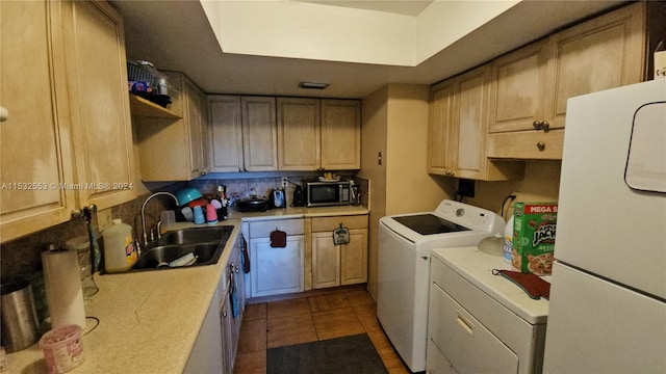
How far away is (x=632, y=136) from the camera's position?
696 millimetres

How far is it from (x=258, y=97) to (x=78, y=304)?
2.29 meters

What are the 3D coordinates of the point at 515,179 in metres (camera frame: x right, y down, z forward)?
(1.28, -0.05, 1.98)

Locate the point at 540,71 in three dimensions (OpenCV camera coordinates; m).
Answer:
(1.08, -0.60, 1.46)

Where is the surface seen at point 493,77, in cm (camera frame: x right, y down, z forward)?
(101, -69, 176)

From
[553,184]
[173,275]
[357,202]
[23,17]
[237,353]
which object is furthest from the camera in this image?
[357,202]

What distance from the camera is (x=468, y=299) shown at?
56.0 inches

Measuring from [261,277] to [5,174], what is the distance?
2261 millimetres

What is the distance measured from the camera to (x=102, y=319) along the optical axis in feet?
3.37

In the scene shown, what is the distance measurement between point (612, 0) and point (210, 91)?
2740 mm

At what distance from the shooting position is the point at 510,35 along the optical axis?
1445 mm

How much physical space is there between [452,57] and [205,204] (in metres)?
2.23

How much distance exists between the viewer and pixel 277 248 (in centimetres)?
269

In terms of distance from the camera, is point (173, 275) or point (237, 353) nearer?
point (173, 275)

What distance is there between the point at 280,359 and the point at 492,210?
197cm

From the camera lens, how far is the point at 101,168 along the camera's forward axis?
0.97 meters

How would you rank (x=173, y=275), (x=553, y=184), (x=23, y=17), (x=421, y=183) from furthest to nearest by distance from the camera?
(x=421, y=183)
(x=553, y=184)
(x=173, y=275)
(x=23, y=17)

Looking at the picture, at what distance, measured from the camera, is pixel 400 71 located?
2.01m

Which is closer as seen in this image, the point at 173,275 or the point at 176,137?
the point at 173,275

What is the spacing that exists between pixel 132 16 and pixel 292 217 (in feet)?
6.13

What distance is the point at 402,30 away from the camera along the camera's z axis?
6.01ft

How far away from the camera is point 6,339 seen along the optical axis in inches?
32.8

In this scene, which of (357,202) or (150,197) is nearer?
(150,197)
